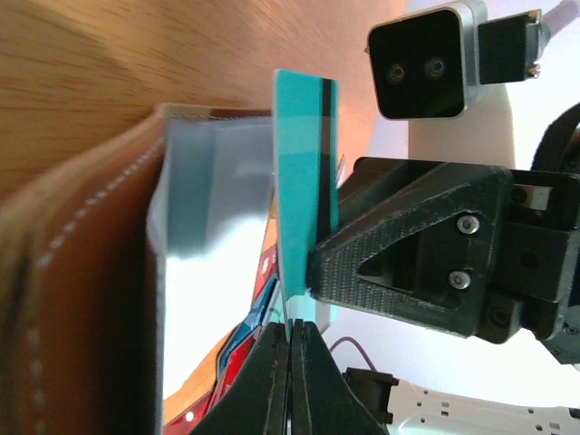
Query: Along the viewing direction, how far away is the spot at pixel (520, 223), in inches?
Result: 5.1 inches
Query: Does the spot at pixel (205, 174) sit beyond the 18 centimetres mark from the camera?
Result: No
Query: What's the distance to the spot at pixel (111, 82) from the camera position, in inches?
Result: 3.1 inches
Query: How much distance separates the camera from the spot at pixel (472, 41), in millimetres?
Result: 132 millimetres
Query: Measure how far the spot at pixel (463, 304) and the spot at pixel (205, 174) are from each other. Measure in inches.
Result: 4.0 inches
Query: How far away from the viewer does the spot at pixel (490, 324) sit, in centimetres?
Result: 13.2 centimetres
